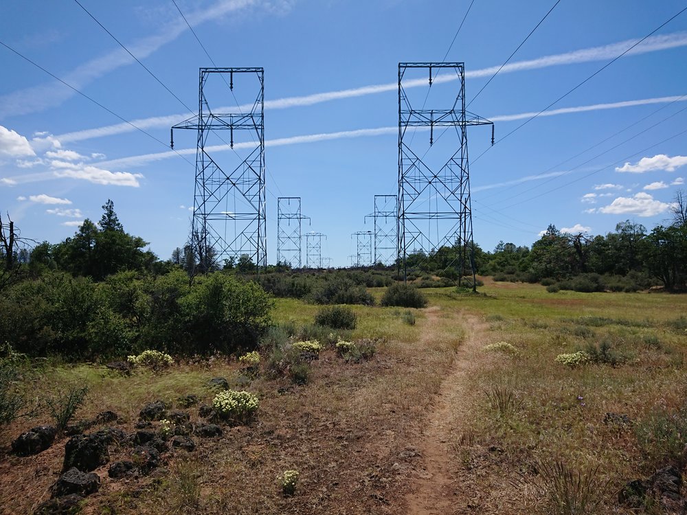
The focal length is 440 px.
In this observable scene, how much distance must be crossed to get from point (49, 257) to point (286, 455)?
193 feet

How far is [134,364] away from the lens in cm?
1040

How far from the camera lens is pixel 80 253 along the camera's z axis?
2008 inches

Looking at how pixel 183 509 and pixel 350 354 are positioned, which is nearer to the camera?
pixel 183 509

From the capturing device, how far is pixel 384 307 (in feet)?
90.2

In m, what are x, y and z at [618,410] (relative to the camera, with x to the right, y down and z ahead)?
(4.42, 2.47, 7.01)

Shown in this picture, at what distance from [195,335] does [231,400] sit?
21.3ft

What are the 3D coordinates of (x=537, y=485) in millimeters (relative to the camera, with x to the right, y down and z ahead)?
(2135, 2505, 4793)

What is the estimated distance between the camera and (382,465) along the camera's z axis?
18.5ft

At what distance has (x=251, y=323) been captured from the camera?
14.0 metres

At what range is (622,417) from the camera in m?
6.43

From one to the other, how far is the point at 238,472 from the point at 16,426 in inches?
146

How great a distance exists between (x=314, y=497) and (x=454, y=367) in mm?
6946

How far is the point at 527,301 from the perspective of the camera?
32531 mm

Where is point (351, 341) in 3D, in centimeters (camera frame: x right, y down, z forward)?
(24, 257, 1333)

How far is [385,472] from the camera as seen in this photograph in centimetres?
547

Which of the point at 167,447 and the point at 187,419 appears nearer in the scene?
the point at 167,447

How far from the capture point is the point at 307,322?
1798cm

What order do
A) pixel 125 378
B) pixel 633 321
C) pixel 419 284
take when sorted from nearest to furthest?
1. pixel 125 378
2. pixel 633 321
3. pixel 419 284

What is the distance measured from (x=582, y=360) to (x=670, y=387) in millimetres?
3086

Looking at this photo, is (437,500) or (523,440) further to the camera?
(523,440)

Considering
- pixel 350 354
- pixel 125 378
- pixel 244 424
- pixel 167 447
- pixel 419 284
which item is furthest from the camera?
pixel 419 284

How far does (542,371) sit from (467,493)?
20.2 ft
